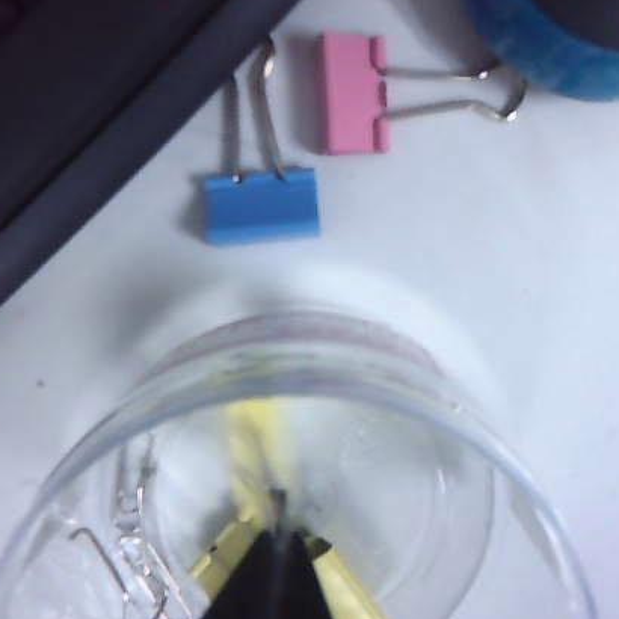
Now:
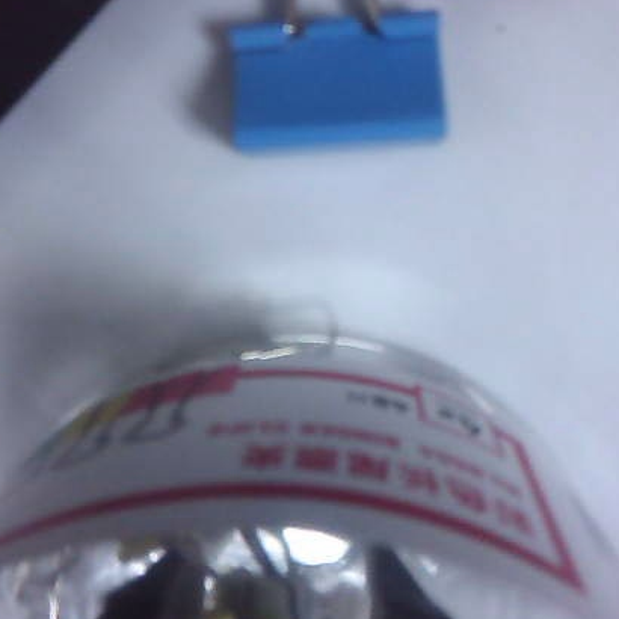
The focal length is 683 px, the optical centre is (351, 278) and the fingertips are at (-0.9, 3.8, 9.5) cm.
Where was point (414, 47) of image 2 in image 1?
[302, 186]
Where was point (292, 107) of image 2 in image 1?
[238, 218]
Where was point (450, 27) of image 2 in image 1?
[322, 176]
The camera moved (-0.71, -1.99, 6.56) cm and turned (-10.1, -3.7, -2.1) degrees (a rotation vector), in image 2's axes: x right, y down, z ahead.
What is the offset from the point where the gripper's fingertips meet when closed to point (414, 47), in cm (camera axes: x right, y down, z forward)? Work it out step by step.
In image 1: (302, 186)
Lens distortion: small
Without the rotation = (302, 186) rotated by (10.1, 3.7, 2.1) degrees = (351, 58)
Shift in x = 351 - 414 = -63 px
Pixels from centre = 351 - 351 = 0 px
Depth = (focal length * move right - pixels from centre * move ahead) / shift = (683 * (-0.71) - 0 * 6.56) / (-63) = (-484.93 - 0) / (-63) = -484.93 / (-63) = 7.7 cm
Right of the camera = (x - centre x) * depth / focal length = (414 - 351) * 7.7 / 683 = 0.7 cm
Down from the camera = (y - centre y) * depth / focal length = (47 - 278) * 7.7 / 683 = -2.6 cm
From the fingertips = (right, down, depth) - fingertips = (0.7, -2.6, 7.7) - (-0.9, 3.8, 9.5) = (1.6, -6.4, -1.8) cm
Between the fingers? no
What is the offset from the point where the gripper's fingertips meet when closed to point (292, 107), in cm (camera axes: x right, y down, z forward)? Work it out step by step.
In image 1: (238, 218)
Lens distortion: small
Without the rotation = (238, 218) rotated by (10.1, 3.7, 2.1) degrees = (285, 91)
Shift in y = 91 - 107 = -16 px
Pixels from centre = 91 - 278 = -187 px
Depth = (focal length * move down - pixels from centre * move ahead) / shift = (683 * (-1.99) - (-187) * 6.56) / (-16) = (-1359.17 - (-1226.72)) / (-16) = -132.45 / (-16) = 8.3 cm
Right of the camera = (x - centre x) * depth / focal length = (292 - 351) * 8.3 / 683 = -0.7 cm
Down from the camera = (y - centre y) * depth / focal length = (107 - 278) * 8.3 / 683 = -2.1 cm
From the fingertips = (right, down, depth) - fingertips = (-0.7, -2.1, 8.3) - (-0.9, 3.8, 9.5) = (0.2, -5.9, -1.2) cm
Between the fingers? no
